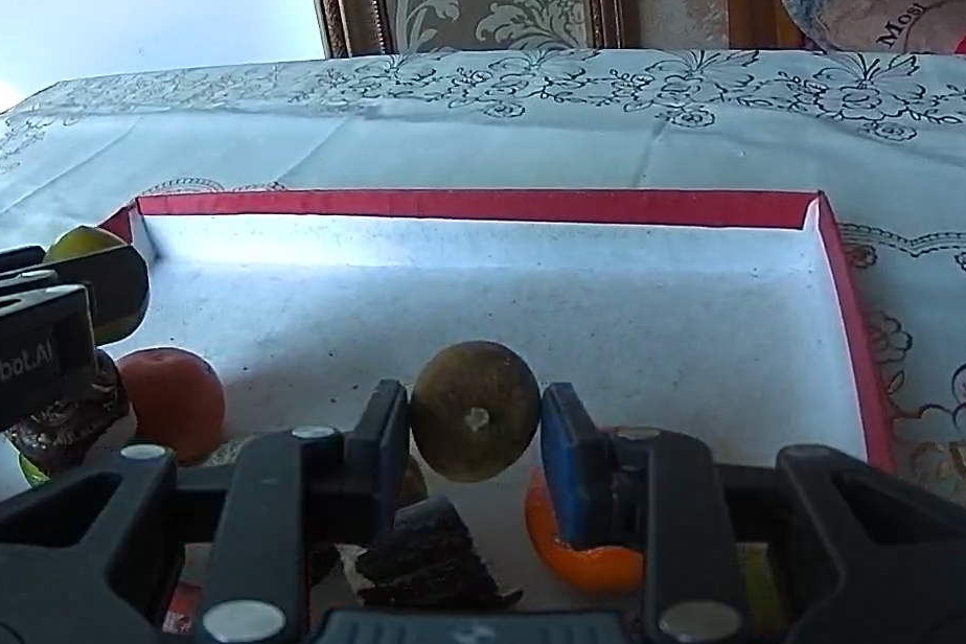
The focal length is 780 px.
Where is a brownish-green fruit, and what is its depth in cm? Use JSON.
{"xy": [475, 403], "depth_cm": 13.4}
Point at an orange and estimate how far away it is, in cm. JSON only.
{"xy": [602, 568], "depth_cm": 16.5}
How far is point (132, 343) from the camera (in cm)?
30.9
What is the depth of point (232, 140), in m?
0.523
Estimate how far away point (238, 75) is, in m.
0.680
